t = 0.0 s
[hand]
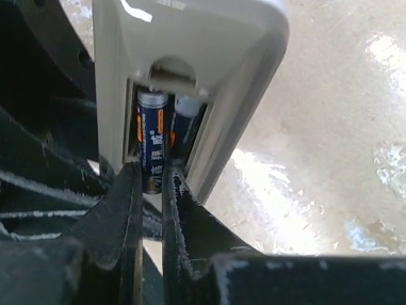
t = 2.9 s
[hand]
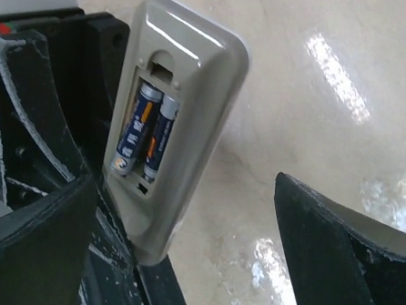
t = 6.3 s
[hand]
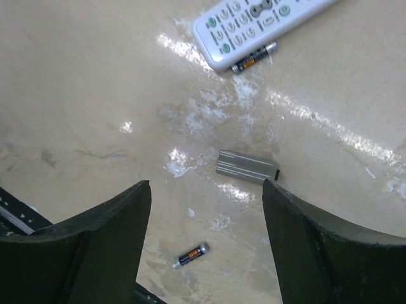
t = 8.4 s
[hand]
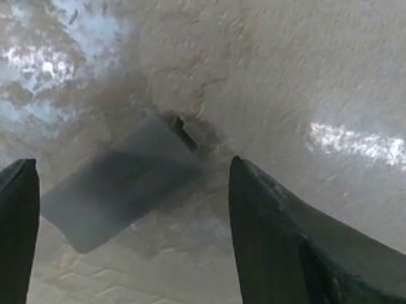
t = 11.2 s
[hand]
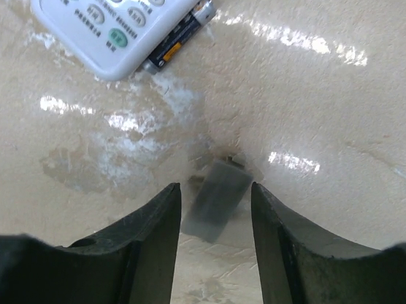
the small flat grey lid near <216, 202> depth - 16.6 centimeters.
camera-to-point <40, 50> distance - 14.7 centimeters.
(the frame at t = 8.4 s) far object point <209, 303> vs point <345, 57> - Point <209, 303>.
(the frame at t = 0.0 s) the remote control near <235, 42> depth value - 9.7 centimeters.
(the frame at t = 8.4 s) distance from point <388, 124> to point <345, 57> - 2.3 centimeters.
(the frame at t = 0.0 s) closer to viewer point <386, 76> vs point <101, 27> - Point <101, 27>.
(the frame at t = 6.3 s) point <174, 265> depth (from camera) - 25.6 centimeters.
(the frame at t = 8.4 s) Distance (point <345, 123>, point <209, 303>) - 7.5 centimeters.
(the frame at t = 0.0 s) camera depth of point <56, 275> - 3.3 centimeters.
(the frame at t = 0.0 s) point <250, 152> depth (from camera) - 29.8 centimeters.
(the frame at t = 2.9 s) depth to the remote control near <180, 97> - 12.7 centimeters.
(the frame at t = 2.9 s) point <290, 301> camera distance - 29.1 centimeters.
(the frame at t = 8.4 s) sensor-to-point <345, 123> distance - 16.6 centimeters.
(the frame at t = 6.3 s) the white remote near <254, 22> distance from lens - 20.1 centimeters.
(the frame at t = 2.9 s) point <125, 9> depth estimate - 40.7 centimeters.
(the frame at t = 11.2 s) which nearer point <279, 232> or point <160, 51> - Point <279, 232>.
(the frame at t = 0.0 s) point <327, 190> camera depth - 28.8 centimeters.
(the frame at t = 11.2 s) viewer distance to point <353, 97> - 14.4 centimeters.
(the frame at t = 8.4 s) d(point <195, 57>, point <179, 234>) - 5.8 centimeters.
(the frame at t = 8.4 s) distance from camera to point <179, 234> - 18.3 centimeters.
